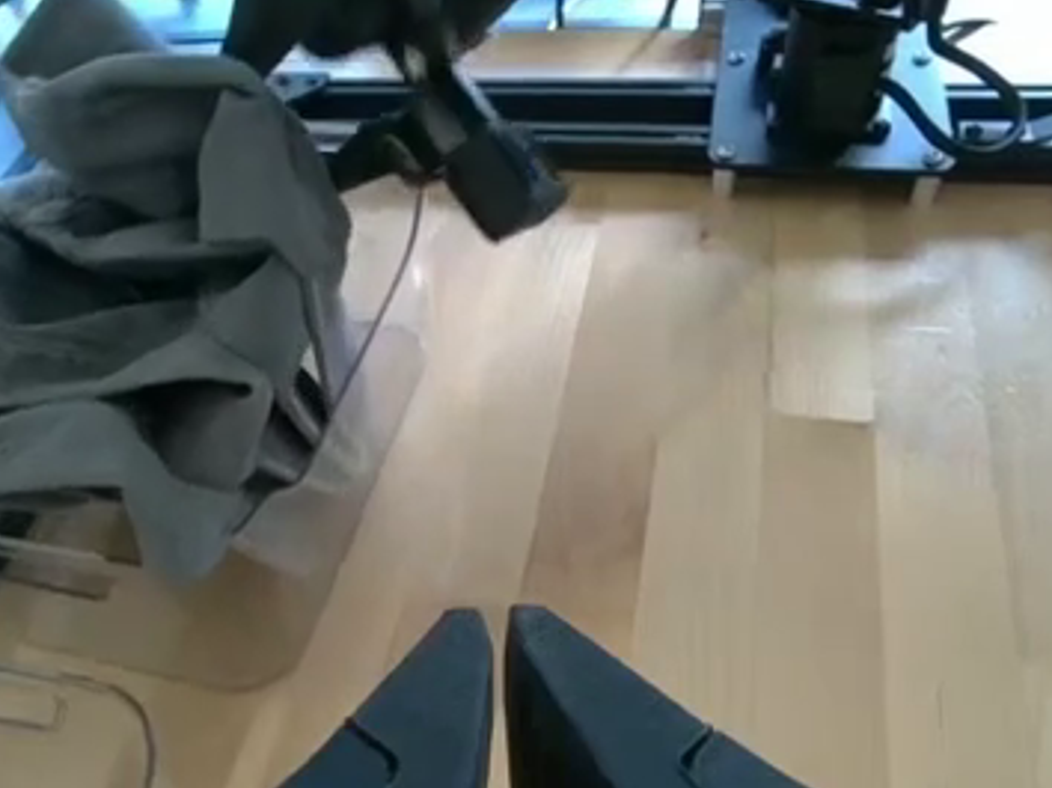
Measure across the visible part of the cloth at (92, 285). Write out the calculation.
True size ≈ 15.3 cm
Opposite edges: (17, 500), (174, 54)
Apparent size = sqrt((174 - 17)^2 + (500 - 54)^2) = 473 px
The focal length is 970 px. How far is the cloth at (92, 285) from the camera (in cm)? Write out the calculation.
Distance = focal length * true size / apparent size = 970 * 15.3 / 473 = 31.4 cm
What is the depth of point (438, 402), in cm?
48.3
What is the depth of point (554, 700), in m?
0.079
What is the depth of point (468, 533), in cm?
42.9
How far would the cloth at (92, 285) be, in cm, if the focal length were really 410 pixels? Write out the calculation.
Distance = focal length * true size / apparent size = 410 * 15.3 / 473 = 13.3 cm
